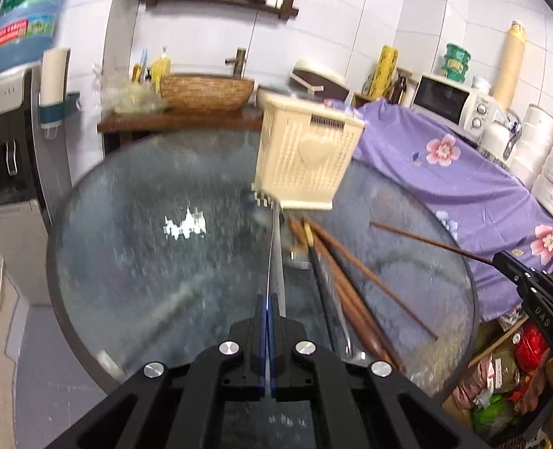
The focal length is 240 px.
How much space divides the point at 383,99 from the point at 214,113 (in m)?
0.923

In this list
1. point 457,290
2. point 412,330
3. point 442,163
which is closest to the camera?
point 412,330

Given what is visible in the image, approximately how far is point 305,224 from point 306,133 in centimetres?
12.4

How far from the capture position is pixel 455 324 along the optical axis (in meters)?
0.252

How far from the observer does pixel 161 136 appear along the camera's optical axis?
55.9 centimetres

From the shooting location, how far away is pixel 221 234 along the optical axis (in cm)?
30.1

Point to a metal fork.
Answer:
(276, 248)

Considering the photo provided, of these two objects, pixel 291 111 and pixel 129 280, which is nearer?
pixel 129 280

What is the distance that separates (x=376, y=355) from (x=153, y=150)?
1.810ft

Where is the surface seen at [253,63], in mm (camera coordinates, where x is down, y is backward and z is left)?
(-850, -1068, 110)

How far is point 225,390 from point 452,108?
128.6 centimetres

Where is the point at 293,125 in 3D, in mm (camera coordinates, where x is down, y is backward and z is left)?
(-130, -302, -23)

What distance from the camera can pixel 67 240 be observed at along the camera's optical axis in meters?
0.222

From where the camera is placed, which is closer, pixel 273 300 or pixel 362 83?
pixel 273 300

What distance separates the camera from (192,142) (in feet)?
1.823

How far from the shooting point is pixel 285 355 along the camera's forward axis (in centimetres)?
7.8

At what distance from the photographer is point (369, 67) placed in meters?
1.237

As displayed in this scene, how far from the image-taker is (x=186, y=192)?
365 mm
